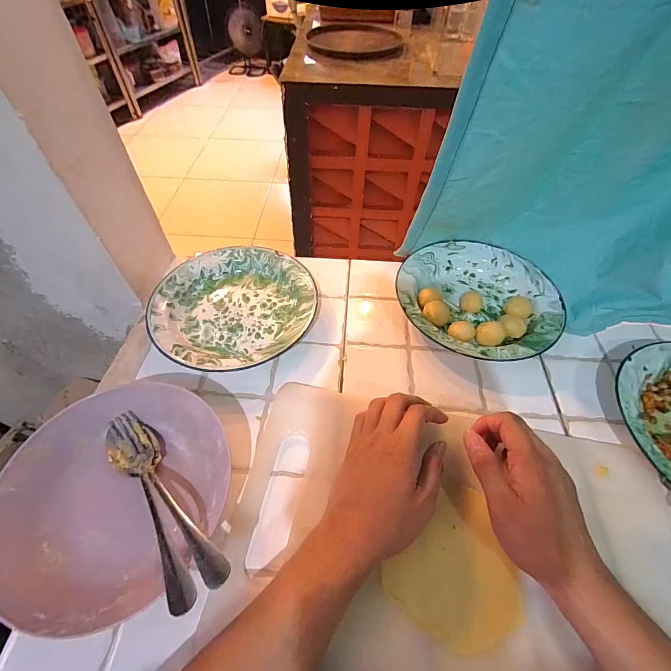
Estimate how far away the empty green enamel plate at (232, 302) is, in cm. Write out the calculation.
Edges: (146, 309), (318, 309)
True span ≈ 23.1 cm
Span in the image = 318 − 146 = 172 px
Focal length ≈ 350 px
Distance = focal length × true span / span in the image = 350 × 23.1 / 172 = 47.0 cm
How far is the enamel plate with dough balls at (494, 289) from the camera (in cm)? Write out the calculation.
Edges: (395, 279), (565, 327)
True span ≈ 24.3 cm
Span in the image = √((565 − 395)² + (327 − 279)²) = 177 px
Distance = focal length × true span / span in the image = 350 × 24.3 / 177 = 48.1 cm
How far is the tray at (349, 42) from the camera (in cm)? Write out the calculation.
Edges: (307, 41), (403, 41)
True span ≈ 34.0 cm
Span in the image = 403 − 307 = 96 px
Distance = focal length × true span / span in the image = 350 × 34.0 / 96 = 124.0 cm
